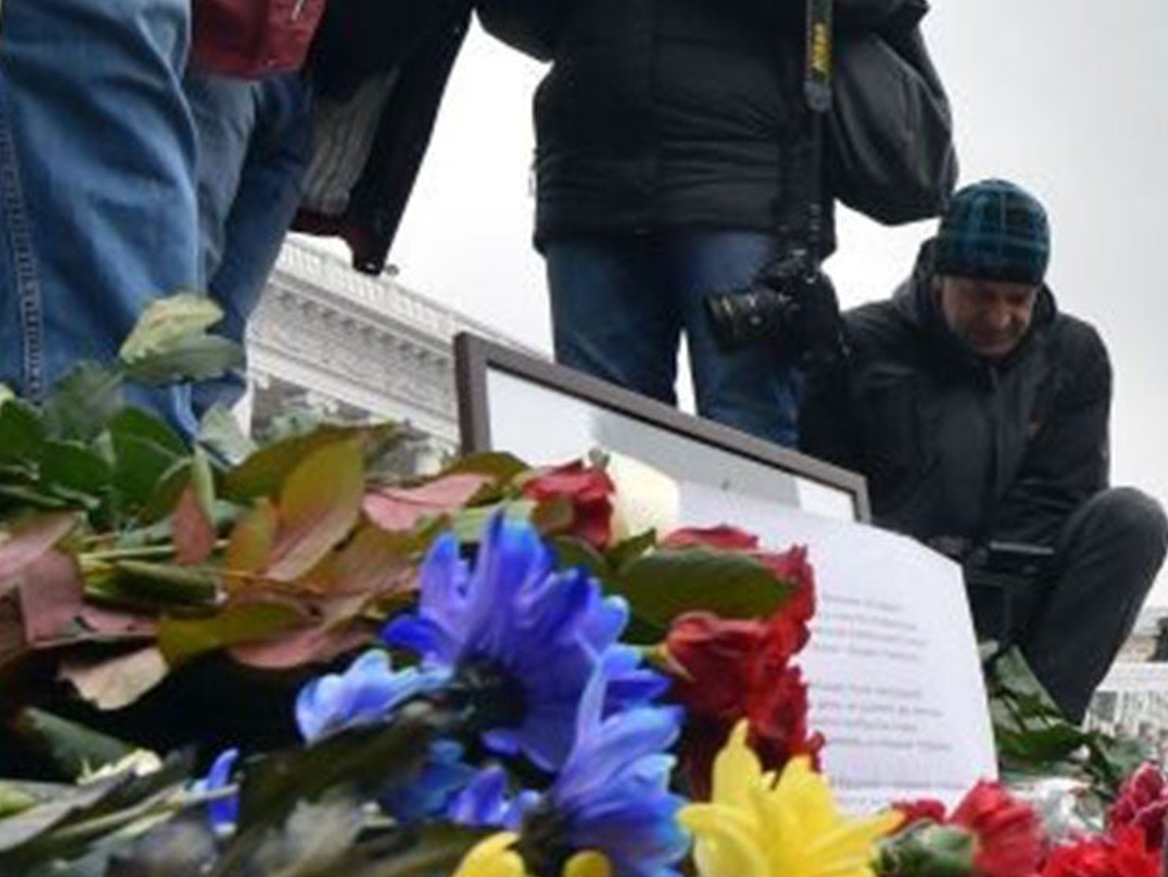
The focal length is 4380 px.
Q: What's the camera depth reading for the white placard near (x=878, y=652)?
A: roughly 9.4 feet
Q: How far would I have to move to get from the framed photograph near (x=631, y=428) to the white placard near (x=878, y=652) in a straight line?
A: roughly 0.7 feet
